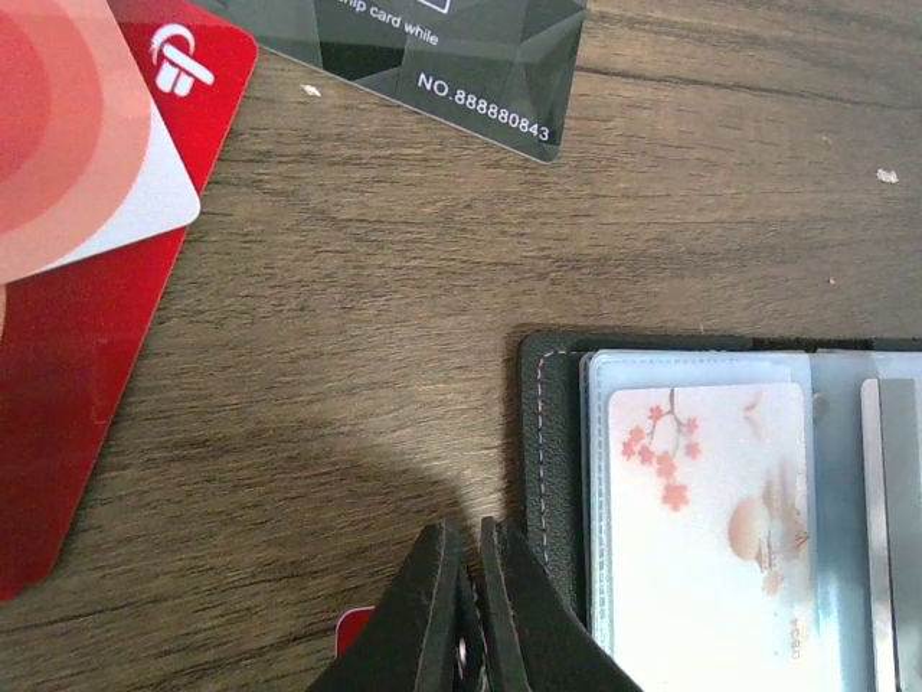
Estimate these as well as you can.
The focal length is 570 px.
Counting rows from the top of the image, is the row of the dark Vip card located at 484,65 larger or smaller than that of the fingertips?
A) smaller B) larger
A
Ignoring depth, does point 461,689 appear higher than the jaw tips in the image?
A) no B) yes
A
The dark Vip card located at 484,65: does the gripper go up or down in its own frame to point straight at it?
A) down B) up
B
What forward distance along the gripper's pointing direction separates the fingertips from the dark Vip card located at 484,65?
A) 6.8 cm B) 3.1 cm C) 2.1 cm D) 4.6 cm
D
